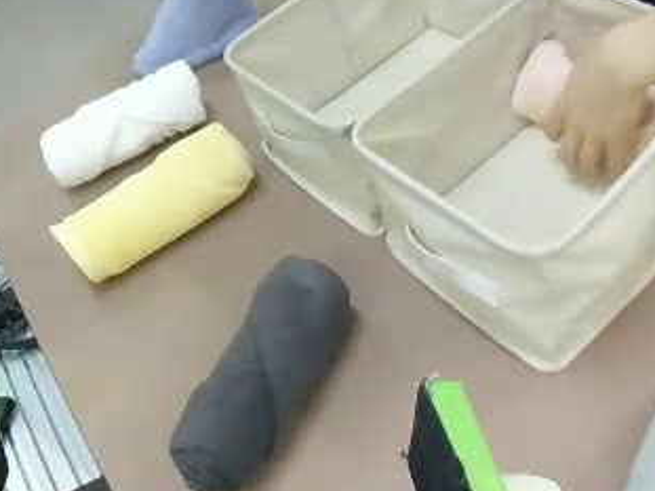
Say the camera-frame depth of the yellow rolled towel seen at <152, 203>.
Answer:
0.773 m
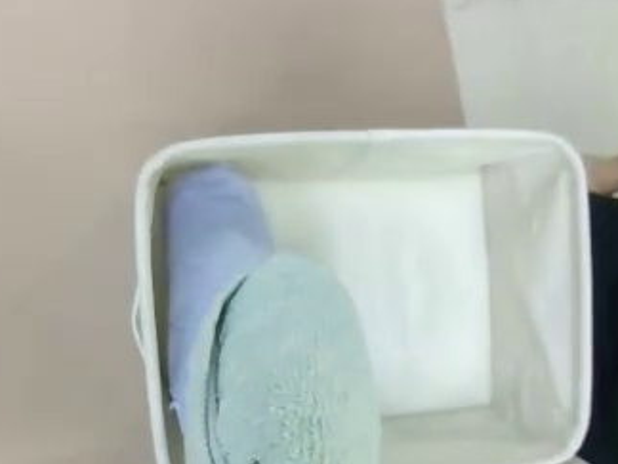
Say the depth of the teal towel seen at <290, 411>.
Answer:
0.150 m
